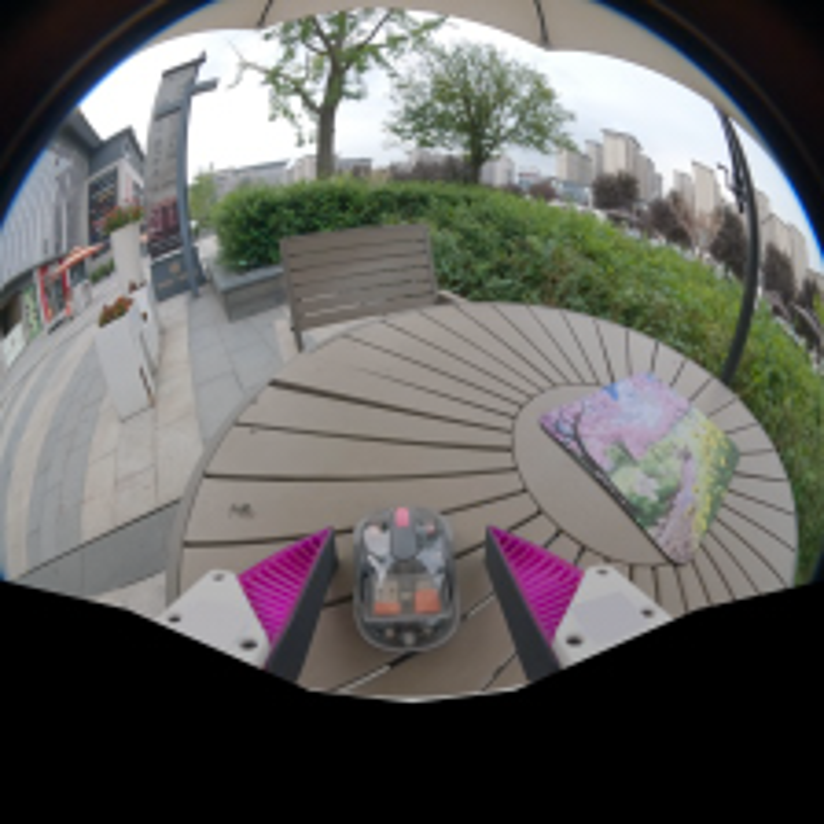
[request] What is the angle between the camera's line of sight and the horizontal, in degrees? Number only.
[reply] 39
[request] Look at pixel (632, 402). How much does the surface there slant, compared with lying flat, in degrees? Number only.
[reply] 0
